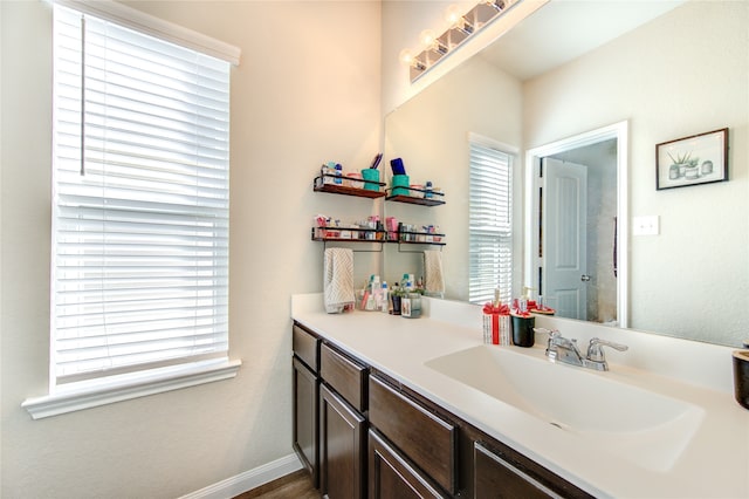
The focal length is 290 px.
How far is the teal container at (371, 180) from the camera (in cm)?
168.8
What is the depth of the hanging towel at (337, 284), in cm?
155.0
